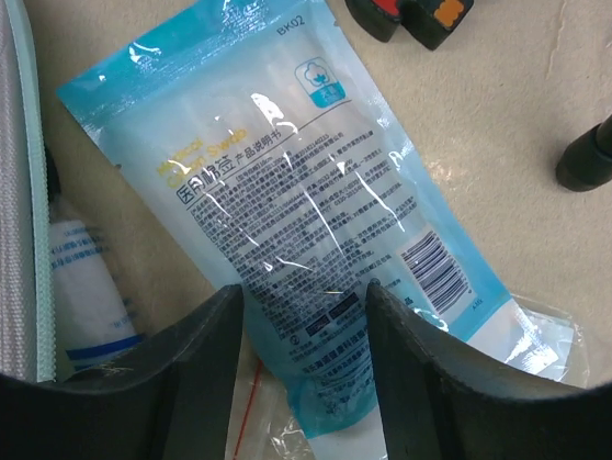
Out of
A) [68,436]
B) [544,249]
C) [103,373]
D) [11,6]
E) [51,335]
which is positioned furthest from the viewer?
[544,249]

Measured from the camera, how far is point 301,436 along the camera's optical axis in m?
0.16

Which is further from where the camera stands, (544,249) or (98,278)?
(544,249)

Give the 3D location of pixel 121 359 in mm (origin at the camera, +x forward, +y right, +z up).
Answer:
(83, -36, -25)

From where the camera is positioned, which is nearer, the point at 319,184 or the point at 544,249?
the point at 319,184

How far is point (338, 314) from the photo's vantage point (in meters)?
0.14

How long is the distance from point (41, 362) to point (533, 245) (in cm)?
16.5

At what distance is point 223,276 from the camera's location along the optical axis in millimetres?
146

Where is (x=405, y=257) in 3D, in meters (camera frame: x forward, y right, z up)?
(0.145, 0.033, -0.009)

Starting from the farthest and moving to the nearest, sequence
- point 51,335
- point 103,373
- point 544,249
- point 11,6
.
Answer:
point 544,249
point 11,6
point 51,335
point 103,373

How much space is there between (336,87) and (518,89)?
0.234 ft

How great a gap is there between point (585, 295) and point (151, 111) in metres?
0.18

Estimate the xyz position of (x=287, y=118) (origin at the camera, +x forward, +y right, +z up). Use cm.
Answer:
(14.3, -0.6, 3.7)

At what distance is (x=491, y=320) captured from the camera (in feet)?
0.51

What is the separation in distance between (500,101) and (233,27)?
0.10 meters

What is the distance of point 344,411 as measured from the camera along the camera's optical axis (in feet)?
0.47

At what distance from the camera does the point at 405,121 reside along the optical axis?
0.16m

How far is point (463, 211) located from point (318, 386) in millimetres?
84

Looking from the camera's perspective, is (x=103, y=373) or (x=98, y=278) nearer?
(x=103, y=373)

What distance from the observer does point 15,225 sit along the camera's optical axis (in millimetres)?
103

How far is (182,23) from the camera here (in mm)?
145

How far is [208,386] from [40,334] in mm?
40

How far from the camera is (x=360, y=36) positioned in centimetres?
15.8
